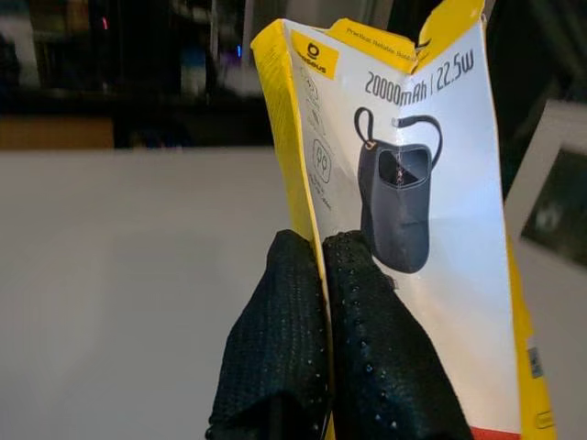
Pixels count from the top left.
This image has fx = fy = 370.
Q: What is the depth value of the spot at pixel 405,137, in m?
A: 0.143 metres
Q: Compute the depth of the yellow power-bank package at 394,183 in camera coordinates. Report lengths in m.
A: 0.141 metres
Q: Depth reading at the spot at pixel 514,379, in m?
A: 0.105 metres
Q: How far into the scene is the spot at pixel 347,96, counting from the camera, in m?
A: 0.141 metres
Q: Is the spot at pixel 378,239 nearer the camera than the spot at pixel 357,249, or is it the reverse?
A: the spot at pixel 357,249
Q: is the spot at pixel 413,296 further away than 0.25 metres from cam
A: no
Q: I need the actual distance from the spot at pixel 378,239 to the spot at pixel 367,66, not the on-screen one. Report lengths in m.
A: 0.068 metres
